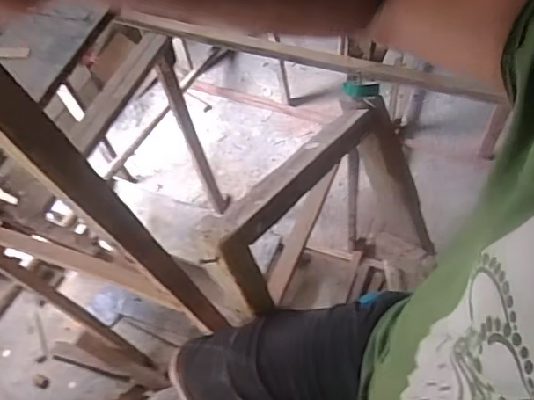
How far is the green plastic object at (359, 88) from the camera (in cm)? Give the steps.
Edge pixels: (343, 89), (379, 91)
Actual span ≈ 5.8 cm
Apparent span = √((379 − 343)² + (91 − 89)²) = 36 px
Focal length ≈ 520 px
Distance from the camera = focal length × actual span ÷ apparent span = 520 × 5.8 ÷ 36 = 83.8 cm
